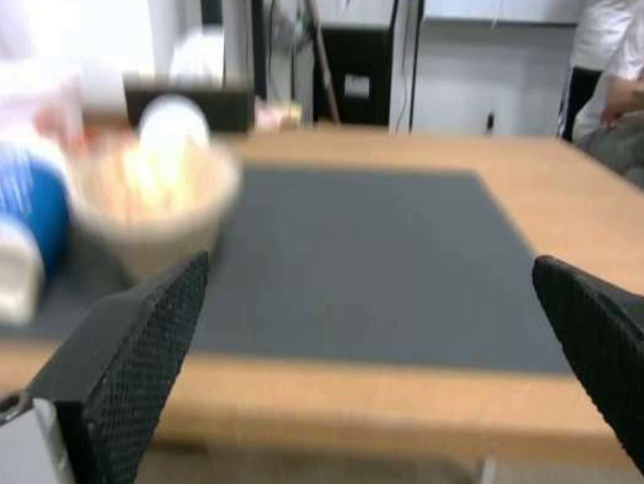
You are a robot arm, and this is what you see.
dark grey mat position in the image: 366,270
